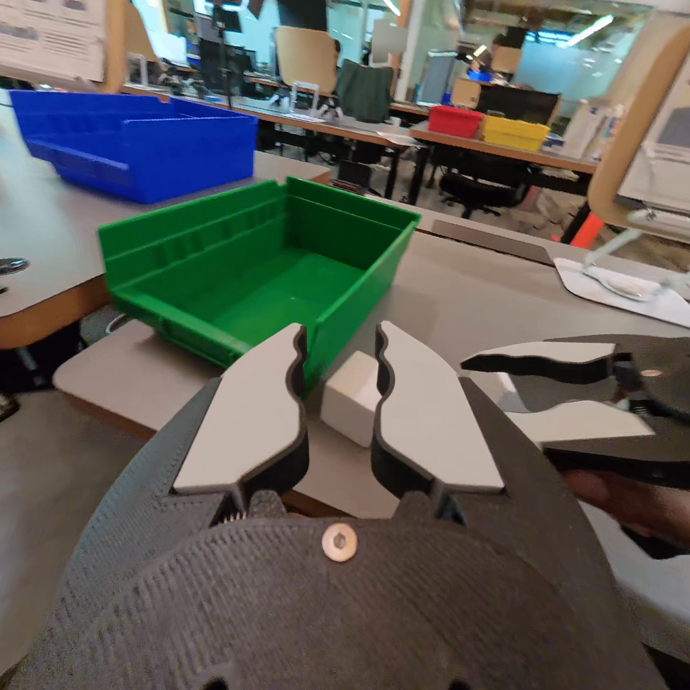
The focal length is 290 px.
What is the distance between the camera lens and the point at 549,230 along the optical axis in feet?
10.455

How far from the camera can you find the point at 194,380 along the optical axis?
0.869 ft

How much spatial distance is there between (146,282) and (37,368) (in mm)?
140

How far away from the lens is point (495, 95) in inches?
80.46

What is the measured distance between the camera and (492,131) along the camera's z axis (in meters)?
1.518

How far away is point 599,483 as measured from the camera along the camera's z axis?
0.447 feet

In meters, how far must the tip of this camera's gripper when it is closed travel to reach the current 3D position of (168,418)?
0.181

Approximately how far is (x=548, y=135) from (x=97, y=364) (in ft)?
6.700

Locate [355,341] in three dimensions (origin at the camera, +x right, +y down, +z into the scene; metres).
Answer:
(0.013, -0.004, 0.335)

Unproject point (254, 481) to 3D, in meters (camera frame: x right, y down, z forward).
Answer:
(-0.020, 0.030, 0.064)

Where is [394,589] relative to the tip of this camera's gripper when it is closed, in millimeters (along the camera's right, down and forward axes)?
(9, 47, -100)

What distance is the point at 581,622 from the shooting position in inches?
1.64

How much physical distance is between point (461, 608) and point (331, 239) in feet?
1.507

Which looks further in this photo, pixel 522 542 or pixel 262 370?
pixel 262 370

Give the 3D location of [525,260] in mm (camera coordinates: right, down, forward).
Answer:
(368, -173, 591)

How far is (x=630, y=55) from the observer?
4691 millimetres

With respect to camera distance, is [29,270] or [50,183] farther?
[50,183]

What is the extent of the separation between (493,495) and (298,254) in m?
0.456

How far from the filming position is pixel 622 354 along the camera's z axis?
16.9 centimetres

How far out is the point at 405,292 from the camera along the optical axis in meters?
0.432

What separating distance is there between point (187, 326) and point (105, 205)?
32.6 centimetres

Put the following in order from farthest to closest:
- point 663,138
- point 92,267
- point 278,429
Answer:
1. point 663,138
2. point 92,267
3. point 278,429

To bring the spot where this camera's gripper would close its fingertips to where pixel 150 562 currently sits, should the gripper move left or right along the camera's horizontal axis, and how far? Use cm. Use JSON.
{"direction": "left", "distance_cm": 3.3}

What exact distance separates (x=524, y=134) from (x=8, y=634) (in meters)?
2.237

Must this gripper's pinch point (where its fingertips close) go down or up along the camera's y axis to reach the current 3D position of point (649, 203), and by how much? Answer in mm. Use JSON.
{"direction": "up", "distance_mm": 186}

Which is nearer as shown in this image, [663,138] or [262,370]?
[262,370]

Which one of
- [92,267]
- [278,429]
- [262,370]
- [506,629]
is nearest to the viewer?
[506,629]
